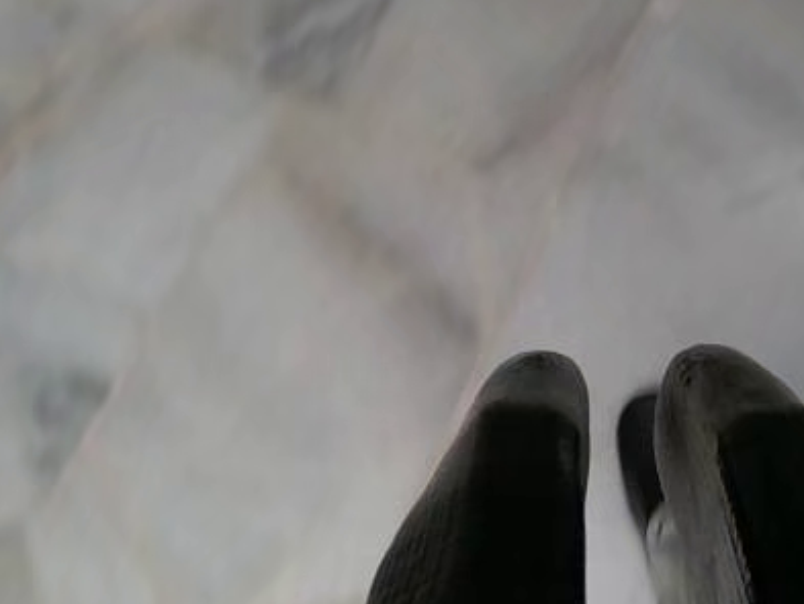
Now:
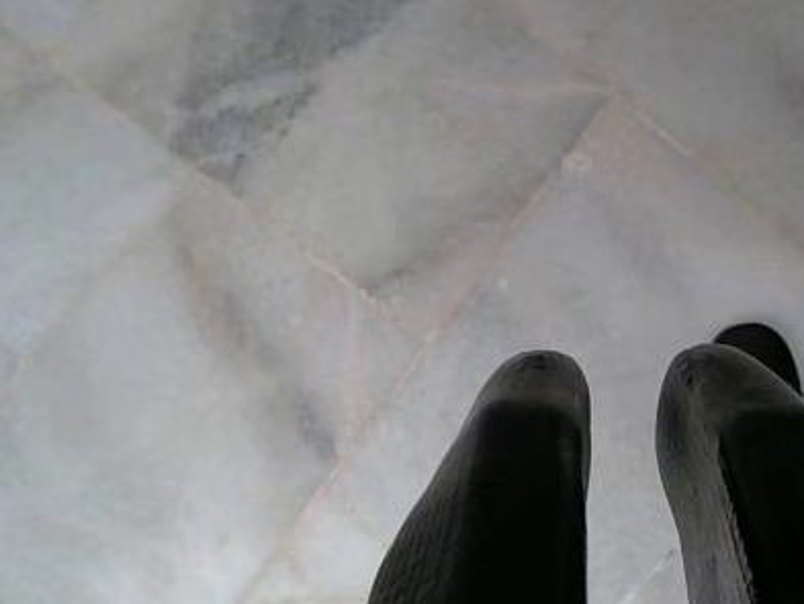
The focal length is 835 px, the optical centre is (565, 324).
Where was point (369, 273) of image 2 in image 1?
[479, 153]
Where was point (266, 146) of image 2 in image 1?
[356, 58]
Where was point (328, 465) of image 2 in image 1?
[475, 349]
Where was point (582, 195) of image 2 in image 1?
[674, 33]
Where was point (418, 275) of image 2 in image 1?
[528, 145]
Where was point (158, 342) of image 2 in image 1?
[284, 268]
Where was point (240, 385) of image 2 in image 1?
[372, 292]
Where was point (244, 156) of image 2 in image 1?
[335, 72]
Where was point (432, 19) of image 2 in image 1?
out of view
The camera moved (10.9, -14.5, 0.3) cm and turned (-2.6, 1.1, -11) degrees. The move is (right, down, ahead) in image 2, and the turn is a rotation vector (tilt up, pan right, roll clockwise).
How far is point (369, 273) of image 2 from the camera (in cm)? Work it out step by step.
Same point in image 1: (479, 153)
Lens distortion: small
Without the rotation = (479, 153) rotated by (2.6, -1.1, 11) degrees = (500, 98)
Disparity in y = 98 - 273 = -175 px
Pixels from centre = 98 - 324 = -226 px
Depth = (focal length * move down - pixels from centre * move ahead) / disparity = (835 * (-14.5) - (-226) * 0.3) / (-175) = (-12107.5 - (-67.8)) / (-175) = -12039.7 / (-175) = 68.8 cm
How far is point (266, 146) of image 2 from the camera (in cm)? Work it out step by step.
Same point in image 1: (356, 58)
Lens distortion: small
Without the rotation = (356, 58) rotated by (2.6, -1.1, 11) degrees = (395, -23)
Disparity in y = -23 - 146 = -169 px
Pixels from centre = -23 - 324 = -347 px
Depth = (focal length * move down - pixels from centre * move ahead) / disparity = (835 * (-14.5) - (-347) * 0.3) / (-169) = (-12107.5 - (-104.1)) / (-169) = -12003.4 / (-169) = 71.0 cm
